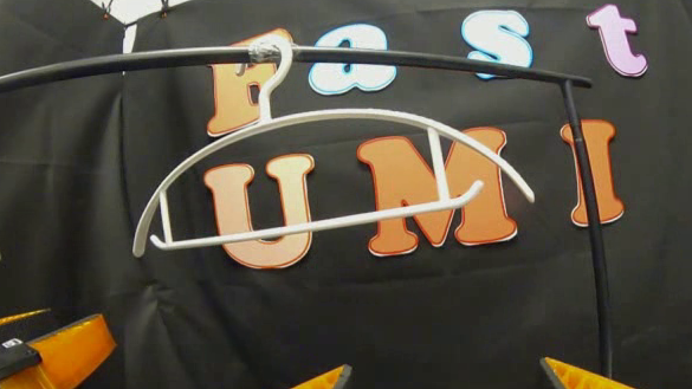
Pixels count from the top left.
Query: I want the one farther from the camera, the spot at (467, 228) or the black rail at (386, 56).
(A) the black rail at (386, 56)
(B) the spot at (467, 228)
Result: (B)
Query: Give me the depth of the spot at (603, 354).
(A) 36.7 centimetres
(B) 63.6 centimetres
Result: (A)
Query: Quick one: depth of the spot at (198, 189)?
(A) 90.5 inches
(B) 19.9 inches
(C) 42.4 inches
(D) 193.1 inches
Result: (C)
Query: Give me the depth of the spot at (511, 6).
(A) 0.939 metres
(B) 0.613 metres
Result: (A)
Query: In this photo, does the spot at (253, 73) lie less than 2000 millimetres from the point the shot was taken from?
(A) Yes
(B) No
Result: (A)
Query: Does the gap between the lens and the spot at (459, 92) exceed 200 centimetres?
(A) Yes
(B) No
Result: (B)
